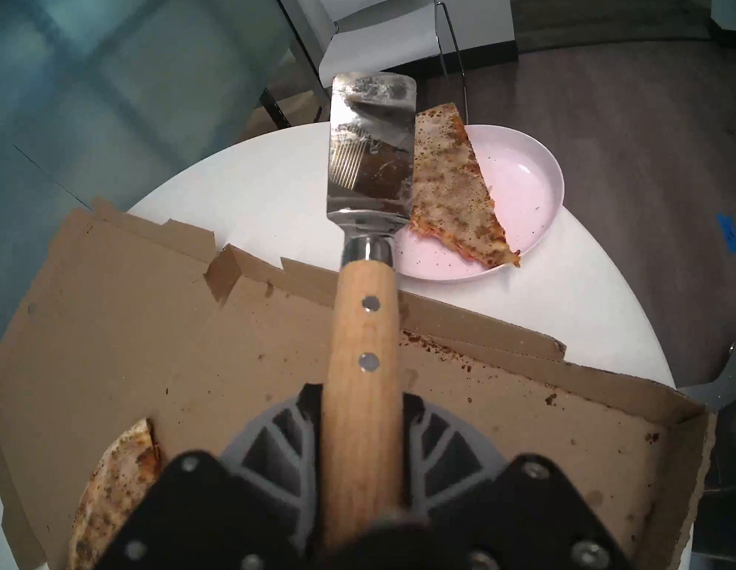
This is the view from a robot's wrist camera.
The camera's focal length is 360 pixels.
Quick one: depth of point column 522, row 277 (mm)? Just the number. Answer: 274
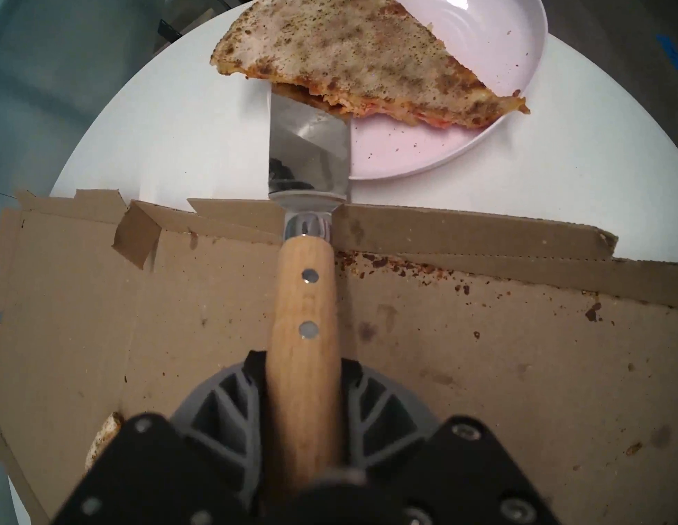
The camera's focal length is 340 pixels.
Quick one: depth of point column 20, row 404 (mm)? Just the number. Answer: 389
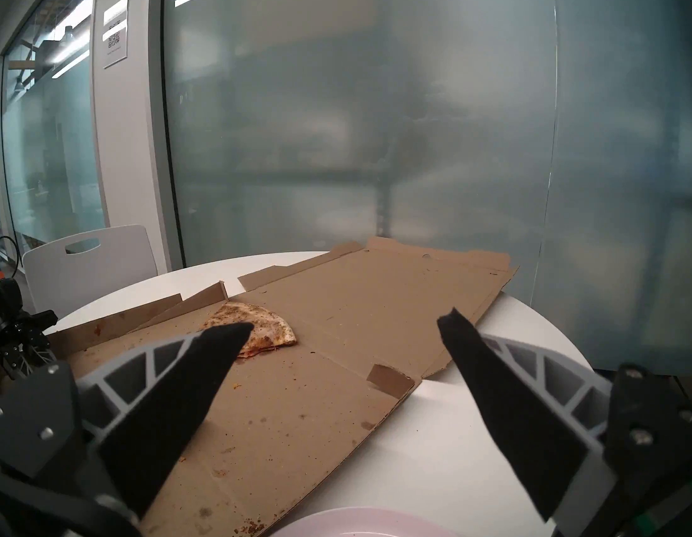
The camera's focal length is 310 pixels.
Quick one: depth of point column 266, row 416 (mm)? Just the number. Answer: 312
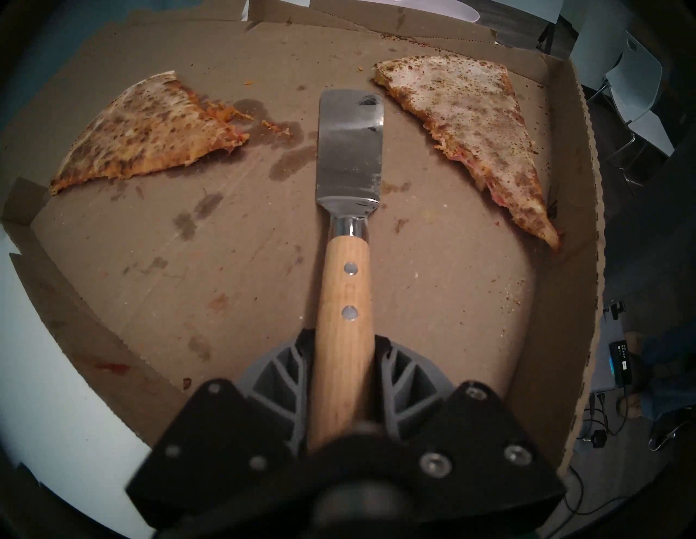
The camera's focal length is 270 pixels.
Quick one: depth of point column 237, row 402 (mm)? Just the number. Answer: 71
